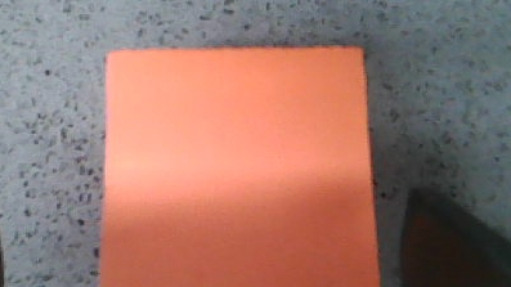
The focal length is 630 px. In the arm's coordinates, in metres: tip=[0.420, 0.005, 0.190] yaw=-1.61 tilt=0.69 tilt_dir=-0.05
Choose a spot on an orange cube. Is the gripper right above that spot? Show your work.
Orange cube: at (238, 191)
Where the gripper would land: (214, 247)
Offset right in the image ≈ 0.006 m
Offset up in the image ≈ 0.012 m
Image right, in the arm's axes = (cos(yaw), sin(yaw)) = (cos(-1.61), sin(-1.61)) = (-0.039, -0.999)
Image up, in the arm's axes = (-sin(yaw), cos(yaw)) = (0.999, -0.039)
Move = offset right × image right + offset up × image up = 0.006 × (-0.039, -0.999) + 0.012 × (0.999, -0.039) = (0.012, -0.006) m
Goal = tip + move = (0.420, 0.005) + (0.012, -0.006) = (0.432, -0.001) m
Length of the move = √(0.012² + (-0.006)²) = 0.013 m
Lined up (within 0.02 m)? 0.013 < 0.02, so yes
